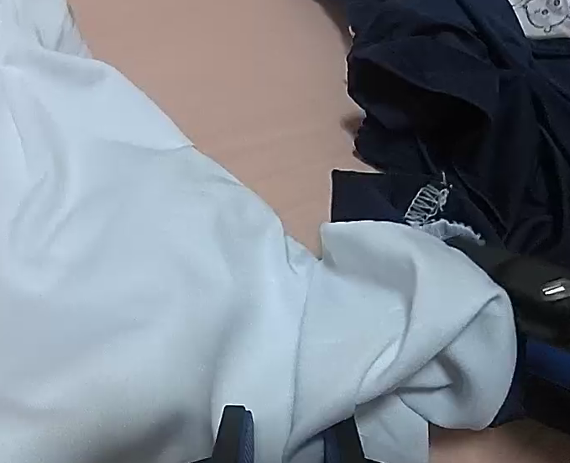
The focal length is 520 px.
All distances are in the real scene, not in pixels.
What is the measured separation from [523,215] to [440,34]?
9.8 centimetres

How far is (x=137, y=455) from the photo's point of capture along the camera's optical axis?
106 mm

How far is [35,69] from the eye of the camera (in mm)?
181

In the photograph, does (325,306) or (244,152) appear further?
(244,152)

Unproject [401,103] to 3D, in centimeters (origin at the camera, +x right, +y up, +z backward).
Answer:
(4.7, 5.2, -20.1)

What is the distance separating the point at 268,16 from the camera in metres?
0.293

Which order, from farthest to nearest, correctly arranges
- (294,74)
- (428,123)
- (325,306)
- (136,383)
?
(294,74), (428,123), (325,306), (136,383)

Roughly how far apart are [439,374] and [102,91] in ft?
0.511

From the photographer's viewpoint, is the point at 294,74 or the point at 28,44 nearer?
the point at 28,44

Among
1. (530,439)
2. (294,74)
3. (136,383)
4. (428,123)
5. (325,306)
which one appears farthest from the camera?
(294,74)

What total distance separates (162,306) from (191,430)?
3.2 cm

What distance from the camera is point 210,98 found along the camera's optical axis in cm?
22.5

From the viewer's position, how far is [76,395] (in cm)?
10.4

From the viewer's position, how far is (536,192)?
209 mm

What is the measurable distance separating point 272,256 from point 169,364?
49mm

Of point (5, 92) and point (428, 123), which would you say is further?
point (428, 123)

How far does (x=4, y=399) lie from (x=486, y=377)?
0.119 meters

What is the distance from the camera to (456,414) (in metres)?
0.129

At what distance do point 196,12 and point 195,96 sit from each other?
0.266 ft

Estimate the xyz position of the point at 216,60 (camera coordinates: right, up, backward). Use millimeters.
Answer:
(-34, 86, -246)

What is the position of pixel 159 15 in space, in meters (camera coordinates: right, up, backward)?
(-0.067, 0.119, -0.260)

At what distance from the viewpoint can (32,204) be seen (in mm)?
156

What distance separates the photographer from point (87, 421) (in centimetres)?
10.2
